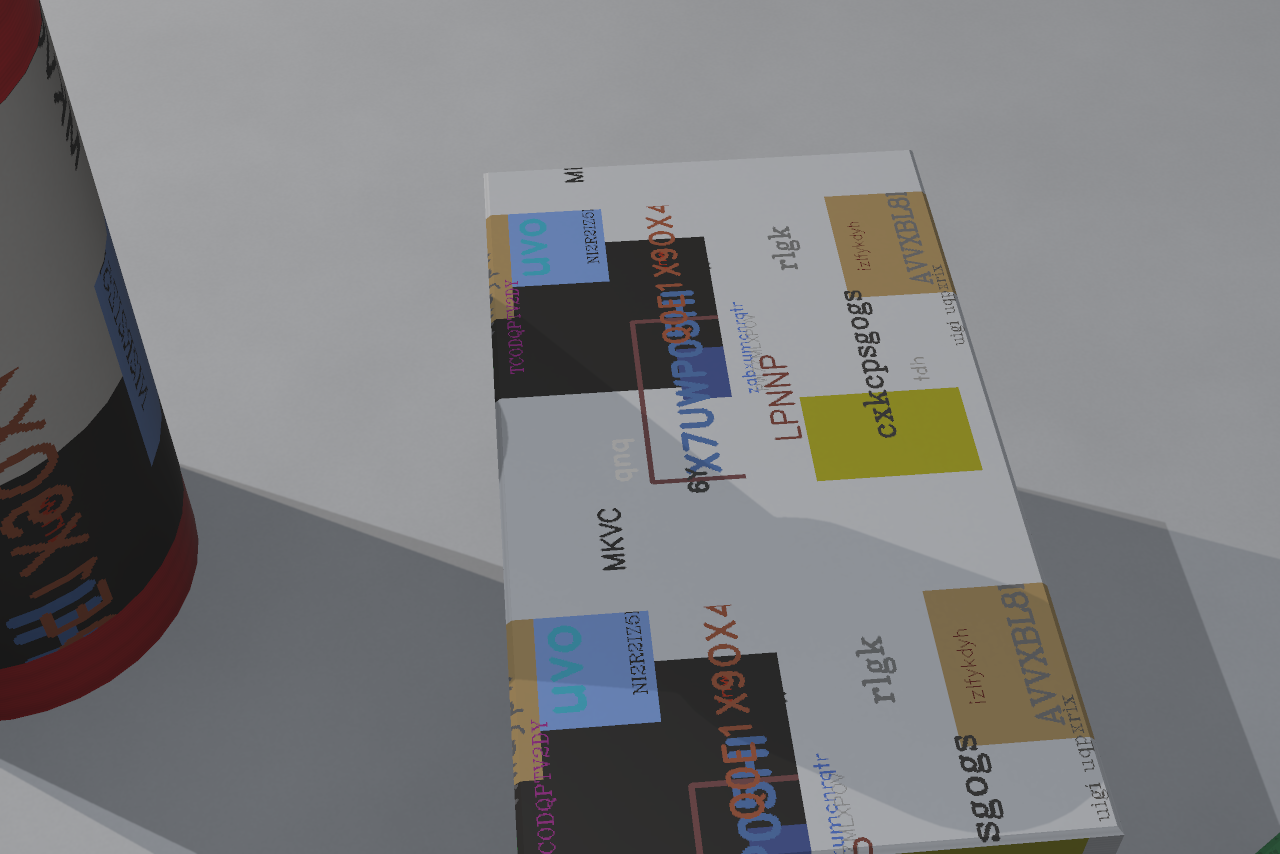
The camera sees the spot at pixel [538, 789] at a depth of 202 millimeters.
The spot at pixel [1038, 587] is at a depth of 222 millimeters.
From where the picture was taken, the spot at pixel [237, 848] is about 281 millimeters away.
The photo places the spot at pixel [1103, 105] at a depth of 413 millimeters.
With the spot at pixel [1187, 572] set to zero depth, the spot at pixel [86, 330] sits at -62 millimeters.
